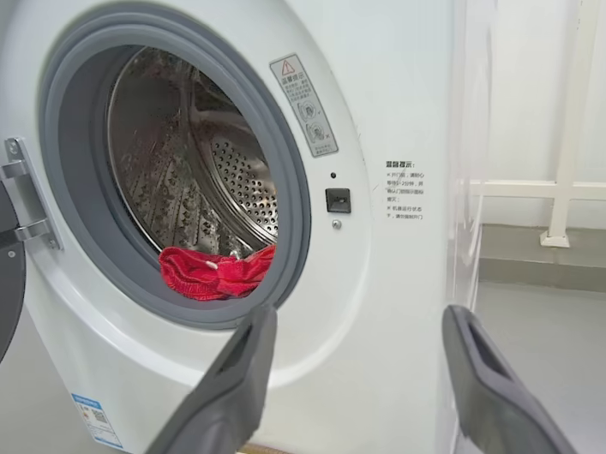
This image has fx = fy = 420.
<question>If I'm looking through this camera, how far away is point (x=9, y=387)?
Options: 30.5 centimeters | 94.2 centimeters | 17.4 centimeters | 53.6 centimeters</question>
<answer>94.2 centimeters</answer>
<question>Tell me the distance from the viewpoint to point (x=27, y=4).
Options: 42.0 centimeters | 19.7 centimeters | 4.4 centimeters | 9.3 centimeters</question>
<answer>42.0 centimeters</answer>
<question>Does point (x=318, y=386) appear deeper in the image than point (x=125, y=257)?
Options: Yes | No</question>
<answer>No</answer>
<question>What distance separates point (x=207, y=209) from the camera?
Options: 755.0 centimeters | 360.3 centimeters | 172.0 centimeters | 82.1 centimeters</question>
<answer>82.1 centimeters</answer>
<question>What is the Euclidean distance between point (x=207, y=209) and point (x=9, y=387)?
Options: 61.5 centimeters | 30.9 centimeters</question>
<answer>61.5 centimeters</answer>
<question>At what distance from the camera does point (x=529, y=130) appear?
Options: 98.7 centimeters | 144.4 centimeters</question>
<answer>98.7 centimeters</answer>
<question>Point (x=366, y=439) — depth?
Options: 90.4 centimeters | 42.7 centimeters | 20.2 centimeters</question>
<answer>42.7 centimeters</answer>
